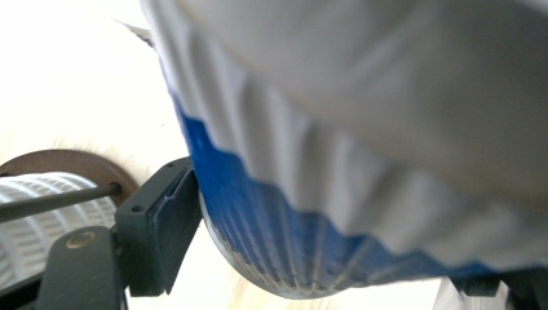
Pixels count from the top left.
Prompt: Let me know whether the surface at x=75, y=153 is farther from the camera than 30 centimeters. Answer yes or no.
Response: no

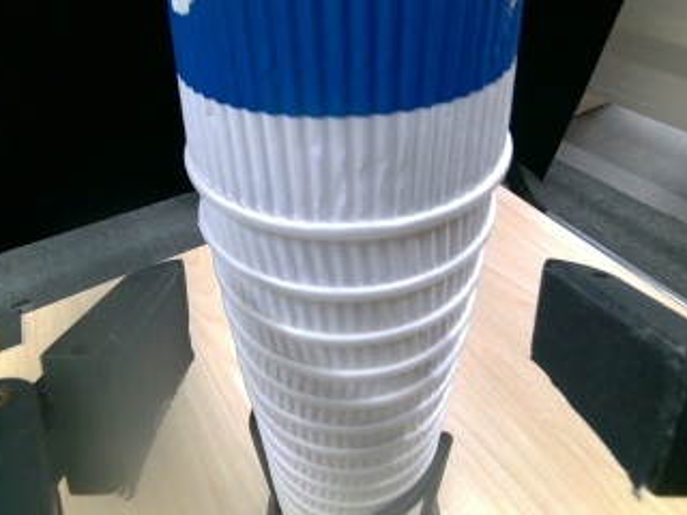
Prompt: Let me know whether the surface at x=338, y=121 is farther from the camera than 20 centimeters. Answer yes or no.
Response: no

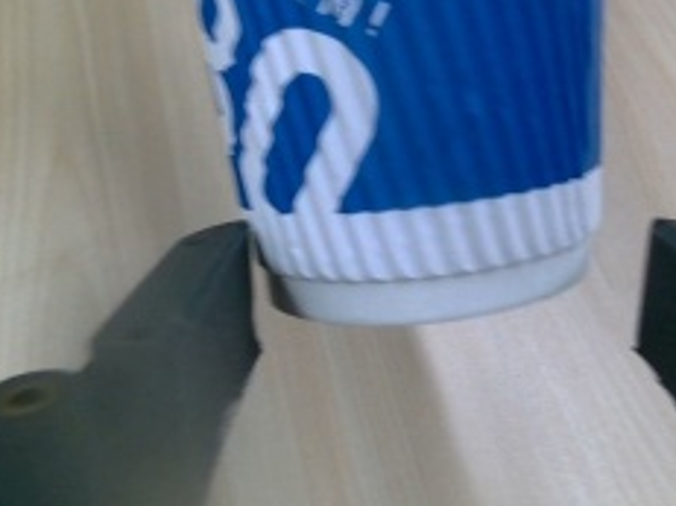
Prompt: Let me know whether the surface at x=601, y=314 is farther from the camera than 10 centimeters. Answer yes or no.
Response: yes

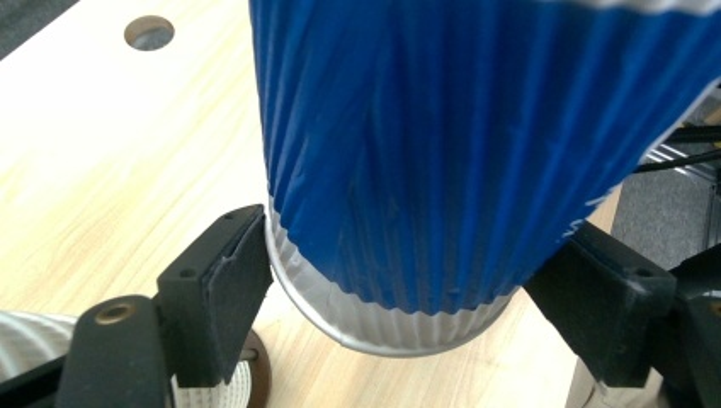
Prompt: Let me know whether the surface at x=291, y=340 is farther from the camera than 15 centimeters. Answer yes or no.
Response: yes

